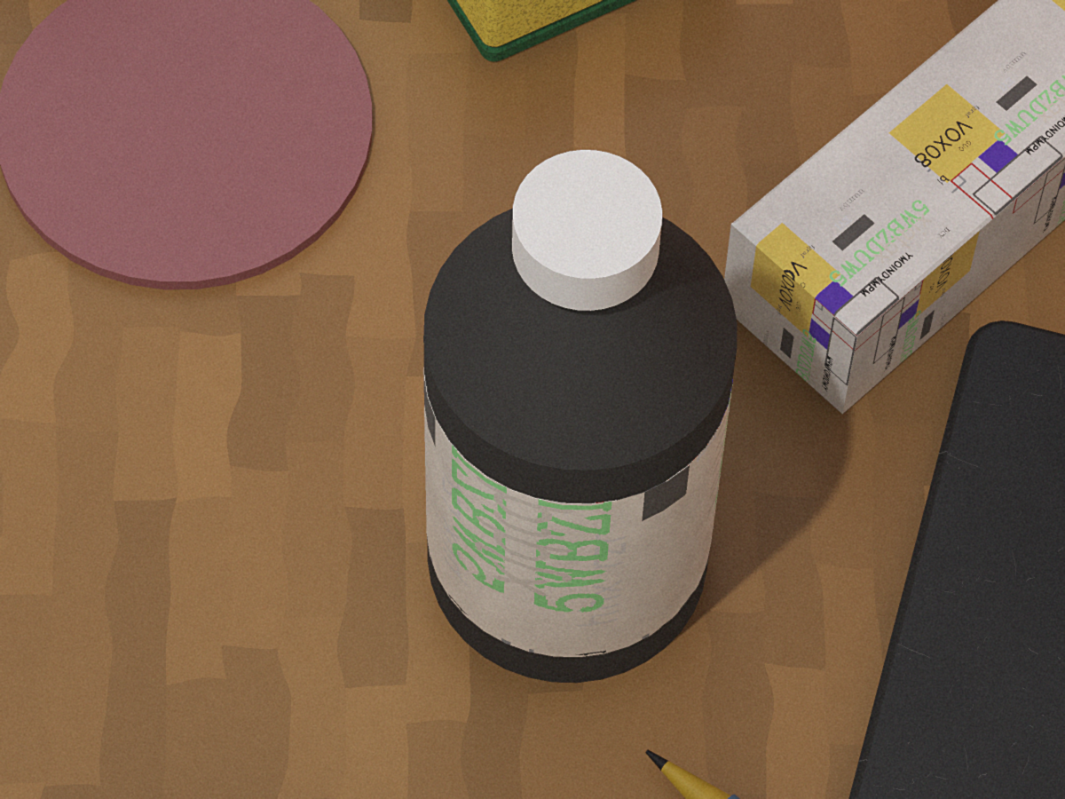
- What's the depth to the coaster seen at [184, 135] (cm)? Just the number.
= 93.8
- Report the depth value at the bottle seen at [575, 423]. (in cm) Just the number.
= 77.2
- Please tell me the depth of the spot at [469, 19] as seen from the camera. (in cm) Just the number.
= 95.1
